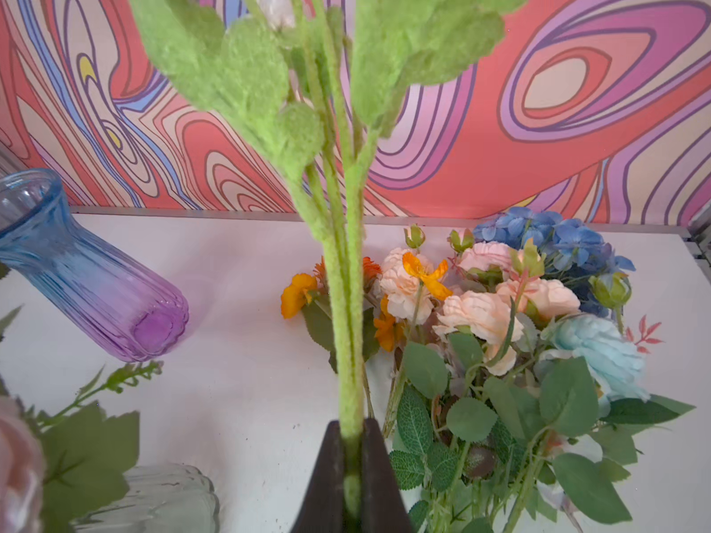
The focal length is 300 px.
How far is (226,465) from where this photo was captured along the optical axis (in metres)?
0.317

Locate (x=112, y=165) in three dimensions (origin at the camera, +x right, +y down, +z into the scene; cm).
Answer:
(-46.2, -17.9, 56.1)

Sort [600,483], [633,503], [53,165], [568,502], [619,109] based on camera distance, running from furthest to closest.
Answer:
1. [53,165]
2. [619,109]
3. [633,503]
4. [568,502]
5. [600,483]

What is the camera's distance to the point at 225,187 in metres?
0.555

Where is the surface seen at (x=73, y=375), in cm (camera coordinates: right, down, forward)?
(-38.2, 13.9, 40.0)

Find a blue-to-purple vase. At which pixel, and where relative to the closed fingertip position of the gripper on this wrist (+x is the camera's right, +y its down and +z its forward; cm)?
[82,277], offset (-27.6, -4.0, 20.7)

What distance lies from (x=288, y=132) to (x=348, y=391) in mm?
62

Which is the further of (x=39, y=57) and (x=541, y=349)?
(x=39, y=57)

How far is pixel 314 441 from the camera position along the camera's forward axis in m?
0.321

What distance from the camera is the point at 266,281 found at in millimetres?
457

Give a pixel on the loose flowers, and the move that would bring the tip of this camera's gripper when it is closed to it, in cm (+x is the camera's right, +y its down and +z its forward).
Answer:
(497,318), offset (11.5, -1.1, 14.4)

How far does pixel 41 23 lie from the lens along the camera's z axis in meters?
0.397

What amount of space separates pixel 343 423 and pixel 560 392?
0.200 m

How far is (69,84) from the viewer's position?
0.456 m

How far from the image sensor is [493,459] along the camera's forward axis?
226 millimetres

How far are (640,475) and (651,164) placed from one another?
0.351m

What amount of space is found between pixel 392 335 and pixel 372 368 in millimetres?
47

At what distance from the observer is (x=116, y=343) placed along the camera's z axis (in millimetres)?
358

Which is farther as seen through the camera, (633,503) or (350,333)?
(633,503)

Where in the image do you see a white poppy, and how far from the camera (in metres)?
(345, 277), 0.079 metres
